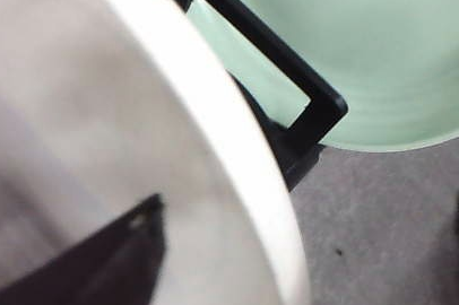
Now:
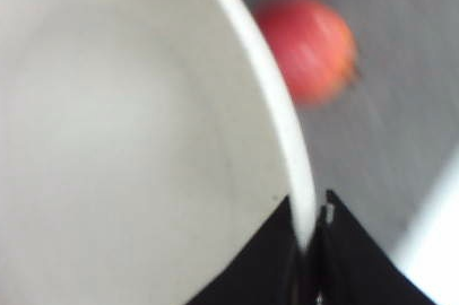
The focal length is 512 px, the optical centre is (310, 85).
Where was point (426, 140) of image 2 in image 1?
out of view
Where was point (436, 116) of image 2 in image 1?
out of view
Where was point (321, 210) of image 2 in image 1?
on the gripper
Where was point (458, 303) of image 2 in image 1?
out of view
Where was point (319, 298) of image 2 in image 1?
on the gripper
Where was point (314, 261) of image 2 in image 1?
on the gripper
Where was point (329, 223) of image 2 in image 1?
on the gripper
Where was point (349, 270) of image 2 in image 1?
on the gripper
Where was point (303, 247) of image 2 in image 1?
on the gripper
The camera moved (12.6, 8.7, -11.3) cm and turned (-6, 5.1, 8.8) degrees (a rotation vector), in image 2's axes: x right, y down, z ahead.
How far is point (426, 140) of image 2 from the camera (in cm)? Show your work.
In image 1: out of view, so can't triangulate
Depth by eye ≈ 43.5 cm
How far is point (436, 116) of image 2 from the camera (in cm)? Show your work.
In image 1: out of view, so can't triangulate
Depth by eye ≈ 44.4 cm
